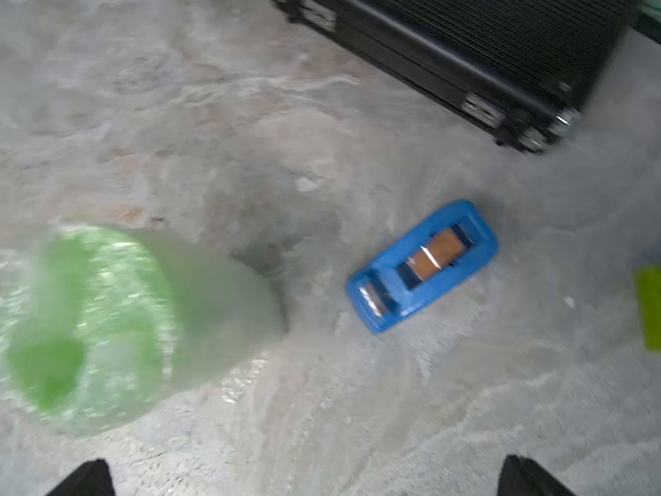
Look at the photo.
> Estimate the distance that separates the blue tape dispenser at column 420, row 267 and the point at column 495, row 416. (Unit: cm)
13.6 centimeters
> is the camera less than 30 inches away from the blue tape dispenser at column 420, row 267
yes
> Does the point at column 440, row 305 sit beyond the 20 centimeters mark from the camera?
yes
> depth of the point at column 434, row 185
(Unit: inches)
15.2 inches
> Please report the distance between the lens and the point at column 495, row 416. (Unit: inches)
13.8 inches
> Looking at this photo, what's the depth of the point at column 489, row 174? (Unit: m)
0.392 meters
